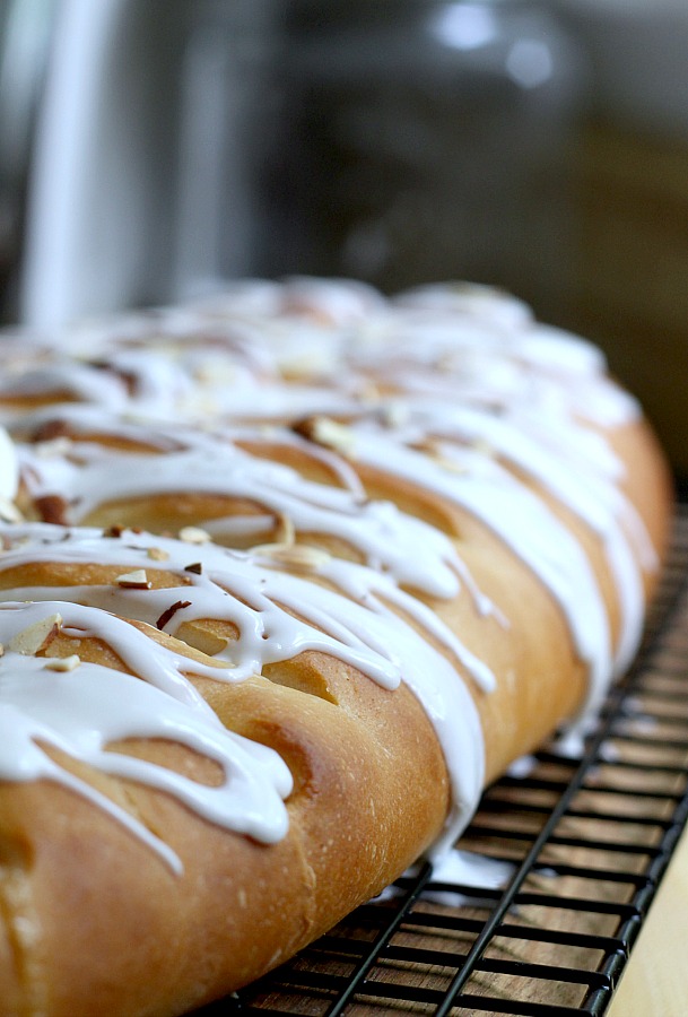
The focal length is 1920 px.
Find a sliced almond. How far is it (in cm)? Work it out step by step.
Pixel: (294, 556)
Edges: (252, 550), (329, 559)
Span in pixels = √((329 - 252)² + (559 - 550)²) = 78 px
Real span ≈ 1.3 cm
Distance = focal length · real span / span in pixels = 1920 · 1.3 / 78 = 32.0 cm
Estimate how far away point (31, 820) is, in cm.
24.9
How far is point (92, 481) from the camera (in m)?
0.347
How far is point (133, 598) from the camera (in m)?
0.293
